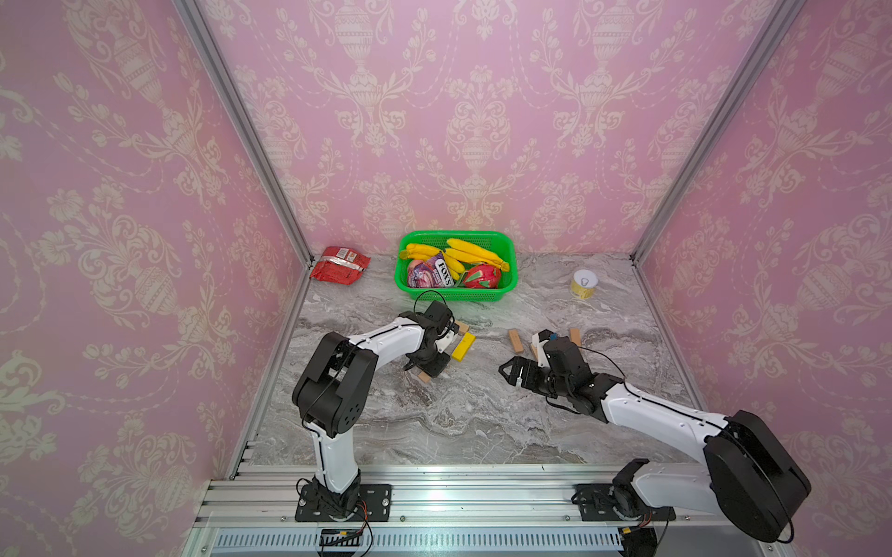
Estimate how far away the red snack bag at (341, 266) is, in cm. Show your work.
Actual span ≈ 15.9 cm
Opposite edges: (318, 261), (364, 271)
Apparent span = √((364 - 318)² + (271 - 261)²) = 47 px
Focal length ≈ 350 px
Distance from the camera = focal length × actual span / apparent span = 350 × 15.9 / 47 = 118.4 cm
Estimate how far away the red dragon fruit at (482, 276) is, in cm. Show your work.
Actual span ≈ 12.2 cm
Opposite edges: (462, 276), (501, 276)
Apparent span = 501 - 462 = 39 px
Distance from the camera = focal length × actual span / apparent span = 350 × 12.2 / 39 = 109.5 cm
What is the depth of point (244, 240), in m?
0.910
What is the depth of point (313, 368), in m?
0.521
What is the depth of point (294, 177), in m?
1.024
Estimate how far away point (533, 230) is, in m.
1.175
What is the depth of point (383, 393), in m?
0.920
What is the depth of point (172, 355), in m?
0.686
